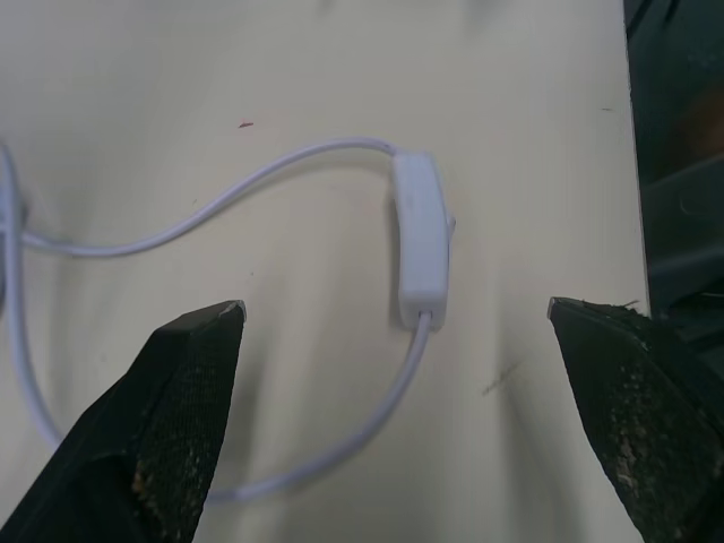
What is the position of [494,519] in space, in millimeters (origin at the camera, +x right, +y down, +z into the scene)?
(34, 64, 114)

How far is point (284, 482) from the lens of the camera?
121 millimetres

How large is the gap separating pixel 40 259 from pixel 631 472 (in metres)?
0.194

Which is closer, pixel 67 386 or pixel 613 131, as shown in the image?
pixel 67 386

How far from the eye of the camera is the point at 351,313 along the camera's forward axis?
0.147m

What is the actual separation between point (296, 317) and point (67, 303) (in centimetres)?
8.3

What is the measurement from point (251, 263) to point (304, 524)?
3.37 inches

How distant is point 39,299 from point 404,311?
0.130 meters

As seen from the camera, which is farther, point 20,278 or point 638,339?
point 20,278

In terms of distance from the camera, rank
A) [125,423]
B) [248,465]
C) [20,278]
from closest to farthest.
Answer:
[125,423]
[248,465]
[20,278]

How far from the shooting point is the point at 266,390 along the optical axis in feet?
0.445

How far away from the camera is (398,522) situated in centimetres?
11.5

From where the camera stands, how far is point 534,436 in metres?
0.123

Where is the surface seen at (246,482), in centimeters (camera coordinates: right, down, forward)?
(-3.2, 5.8, 12.2)

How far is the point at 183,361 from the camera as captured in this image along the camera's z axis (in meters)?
0.071

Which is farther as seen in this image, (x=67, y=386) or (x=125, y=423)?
(x=67, y=386)

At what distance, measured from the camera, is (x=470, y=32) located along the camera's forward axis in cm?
21.8

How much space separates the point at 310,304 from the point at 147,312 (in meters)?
0.057

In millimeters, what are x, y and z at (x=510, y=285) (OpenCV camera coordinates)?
(49, 4, 147)

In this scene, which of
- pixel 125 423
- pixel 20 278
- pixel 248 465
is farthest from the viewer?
pixel 20 278

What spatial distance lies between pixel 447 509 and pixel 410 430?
0.87 inches

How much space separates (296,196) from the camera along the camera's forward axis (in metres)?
0.172

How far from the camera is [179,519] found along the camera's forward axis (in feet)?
0.222
